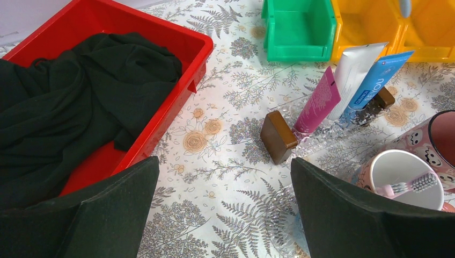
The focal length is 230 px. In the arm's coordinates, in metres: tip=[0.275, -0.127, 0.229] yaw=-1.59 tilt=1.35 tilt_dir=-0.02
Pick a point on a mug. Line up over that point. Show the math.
Mug: at (427, 141)
Where the gripper would land: (227, 211)
Offset right in the image ≈ 0.236 m
Offset up in the image ≈ 0.061 m
Image right, in the arm's axes = (cos(yaw), sin(yaw)) = (cos(-1.59), sin(-1.59)) = (-0.019, -1.000)
Image up, in the arm's axes = (-sin(yaw), cos(yaw)) = (1.000, -0.019)
Move = offset right × image right + offset up × image up = 0.236 × (-0.019, -1.000) + 0.061 × (1.000, -0.019) = (0.057, -0.237) m
Target = tip + move = (0.275, -0.127) + (0.057, -0.237) = (0.332, -0.364) m
Length of the move = √(0.057² + (-0.237)²) = 0.244 m
Lined up to begin with (within 0.02 m)? 0.244 ≥ 0.02, so no
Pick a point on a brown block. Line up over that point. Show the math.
Brown block: at (278, 138)
Where the gripper would land: (227, 211)
Offset right in the image ≈ 0.071 m
Offset up in the image ≈ 0.086 m
Image right, in the arm's axes = (cos(yaw), sin(yaw)) = (cos(-1.59), sin(-1.59)) = (-0.019, -1.000)
Image up, in the arm's axes = (-sin(yaw), cos(yaw)) = (1.000, -0.019)
Move = offset right × image right + offset up × image up = 0.071 × (-0.019, -1.000) + 0.086 × (1.000, -0.019) = (0.085, -0.073) m
Target = tip + move = (0.275, -0.127) + (0.085, -0.073) = (0.360, -0.200) m
Length of the move = √(0.085² + (-0.073)²) = 0.112 m
Lined up to begin with (within 0.02 m)? 0.112 ≥ 0.02, so no
